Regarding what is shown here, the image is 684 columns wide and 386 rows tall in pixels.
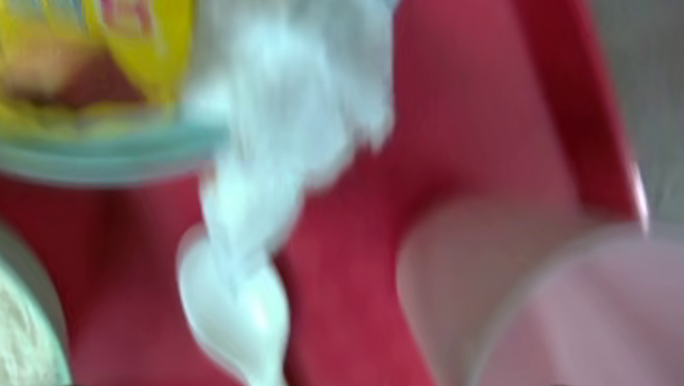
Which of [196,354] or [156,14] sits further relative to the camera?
[196,354]

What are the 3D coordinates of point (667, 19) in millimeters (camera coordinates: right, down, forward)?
(117, -62, 224)

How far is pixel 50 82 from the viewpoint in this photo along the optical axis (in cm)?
12.2

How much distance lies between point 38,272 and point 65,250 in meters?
0.011

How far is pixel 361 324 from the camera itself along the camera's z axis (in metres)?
0.224

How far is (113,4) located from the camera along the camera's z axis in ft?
0.357

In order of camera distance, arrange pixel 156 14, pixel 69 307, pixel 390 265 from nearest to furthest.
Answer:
pixel 156 14, pixel 69 307, pixel 390 265

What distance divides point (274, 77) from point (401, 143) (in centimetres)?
7.9

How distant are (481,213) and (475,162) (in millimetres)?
19

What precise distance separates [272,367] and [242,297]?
1.11 inches

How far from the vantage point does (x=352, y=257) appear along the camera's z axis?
0.217m

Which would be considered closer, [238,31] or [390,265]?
[238,31]

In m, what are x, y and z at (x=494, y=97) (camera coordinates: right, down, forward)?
(0.052, -0.033, 0.214)

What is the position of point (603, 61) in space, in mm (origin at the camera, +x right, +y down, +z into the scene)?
(85, -43, 203)

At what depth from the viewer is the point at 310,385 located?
226 mm

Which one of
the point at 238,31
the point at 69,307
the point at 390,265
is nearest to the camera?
the point at 238,31

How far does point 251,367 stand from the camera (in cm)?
20.6

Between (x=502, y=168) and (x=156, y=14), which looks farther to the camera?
(x=502, y=168)

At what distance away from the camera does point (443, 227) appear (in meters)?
0.221

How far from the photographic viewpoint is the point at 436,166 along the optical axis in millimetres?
216

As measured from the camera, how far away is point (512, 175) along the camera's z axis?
223mm

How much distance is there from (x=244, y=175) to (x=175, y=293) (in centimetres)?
7.5

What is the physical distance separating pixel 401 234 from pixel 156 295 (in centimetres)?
8.7
